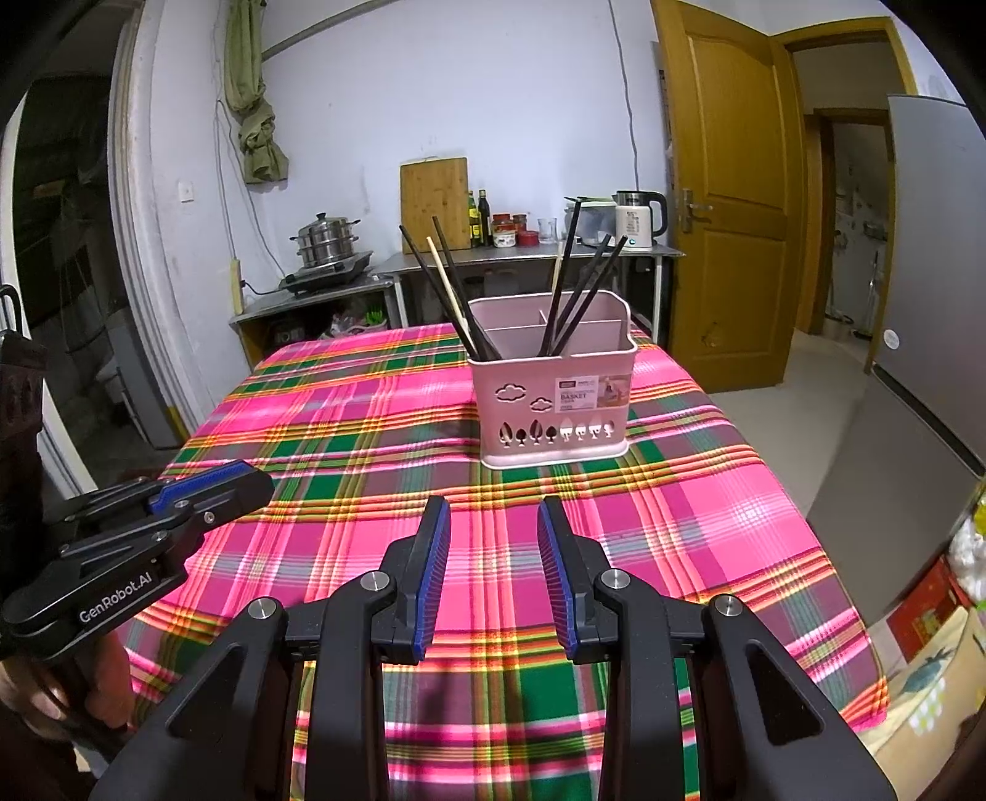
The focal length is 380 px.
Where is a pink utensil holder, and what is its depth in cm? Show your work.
Position in the image: (553, 410)
Opposite edges: (474, 385), (632, 372)
Span in pixels = sqrt((632 - 474)^2 + (385 - 372)^2) = 159 px
Real span: about 13.9 cm
Distance = focal length * real span / span in pixels = 380 * 13.9 / 159 = 33.2 cm
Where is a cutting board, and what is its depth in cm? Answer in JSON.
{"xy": [432, 187], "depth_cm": 147.6}
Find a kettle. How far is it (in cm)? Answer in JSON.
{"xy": [635, 223], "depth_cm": 120.4}
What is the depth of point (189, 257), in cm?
99.2
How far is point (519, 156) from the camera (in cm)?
144.6
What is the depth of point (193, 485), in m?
0.128
